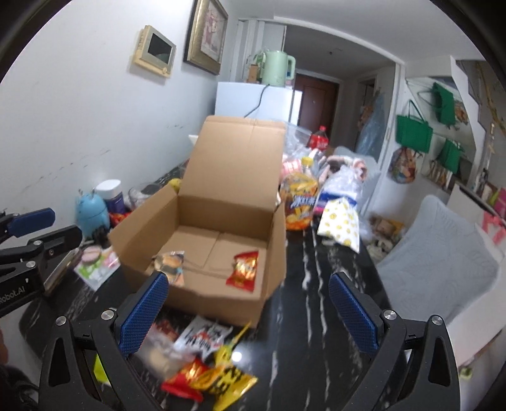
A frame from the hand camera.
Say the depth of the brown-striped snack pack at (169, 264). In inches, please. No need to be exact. about 13 inches
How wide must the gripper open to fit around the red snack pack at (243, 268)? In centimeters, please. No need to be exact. about 5 centimeters
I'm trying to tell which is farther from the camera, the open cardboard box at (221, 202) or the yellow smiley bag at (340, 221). the yellow smiley bag
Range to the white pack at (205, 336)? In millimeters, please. about 232 millimeters
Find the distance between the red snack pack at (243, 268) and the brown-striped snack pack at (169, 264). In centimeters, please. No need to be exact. about 14 centimeters
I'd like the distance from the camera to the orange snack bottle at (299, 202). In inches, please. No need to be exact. about 19 inches
